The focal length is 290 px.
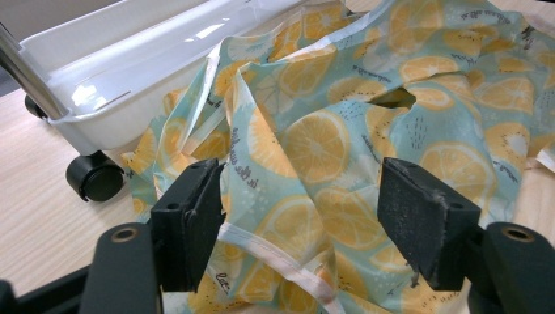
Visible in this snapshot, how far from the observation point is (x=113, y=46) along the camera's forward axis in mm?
342

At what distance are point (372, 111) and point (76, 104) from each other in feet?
0.880

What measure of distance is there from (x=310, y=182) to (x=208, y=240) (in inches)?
3.88

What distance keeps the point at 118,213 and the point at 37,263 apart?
6.1cm

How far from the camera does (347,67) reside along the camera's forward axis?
202 mm

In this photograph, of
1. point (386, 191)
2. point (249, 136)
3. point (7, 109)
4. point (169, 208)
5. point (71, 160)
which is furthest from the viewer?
point (7, 109)

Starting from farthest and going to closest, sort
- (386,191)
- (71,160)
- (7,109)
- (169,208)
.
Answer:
(7,109)
(71,160)
(386,191)
(169,208)

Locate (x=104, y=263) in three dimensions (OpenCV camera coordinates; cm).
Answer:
(-3.2, 2.0, 5.3)

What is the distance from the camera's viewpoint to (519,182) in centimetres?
18.3

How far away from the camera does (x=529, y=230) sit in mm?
60

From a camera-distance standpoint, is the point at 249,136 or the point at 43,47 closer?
the point at 249,136

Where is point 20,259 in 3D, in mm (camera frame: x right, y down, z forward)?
(-189, 75, 207)

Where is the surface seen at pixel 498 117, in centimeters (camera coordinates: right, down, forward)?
(16.1, -2.9, 20.5)

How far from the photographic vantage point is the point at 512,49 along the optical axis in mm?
226

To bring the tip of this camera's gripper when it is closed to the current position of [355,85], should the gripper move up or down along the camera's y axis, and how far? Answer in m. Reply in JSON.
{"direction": "up", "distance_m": 0.059}

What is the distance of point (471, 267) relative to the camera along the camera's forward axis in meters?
0.064

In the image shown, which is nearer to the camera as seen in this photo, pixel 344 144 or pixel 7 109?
pixel 344 144

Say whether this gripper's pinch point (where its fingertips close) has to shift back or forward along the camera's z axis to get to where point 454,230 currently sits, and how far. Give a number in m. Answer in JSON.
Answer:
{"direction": "back", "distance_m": 0.047}

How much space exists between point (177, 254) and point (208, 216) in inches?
0.65

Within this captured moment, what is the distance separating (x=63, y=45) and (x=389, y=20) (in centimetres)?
33.8

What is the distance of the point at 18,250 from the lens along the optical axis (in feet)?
0.696

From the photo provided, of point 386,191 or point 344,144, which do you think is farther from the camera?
point 344,144

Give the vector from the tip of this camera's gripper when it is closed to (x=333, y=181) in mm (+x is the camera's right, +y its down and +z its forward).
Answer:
(23, 7, 56)

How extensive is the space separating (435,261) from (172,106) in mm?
188

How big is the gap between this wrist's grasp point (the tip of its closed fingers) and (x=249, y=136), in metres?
0.027

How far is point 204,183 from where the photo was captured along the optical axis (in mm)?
82

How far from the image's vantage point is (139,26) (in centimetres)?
35.8
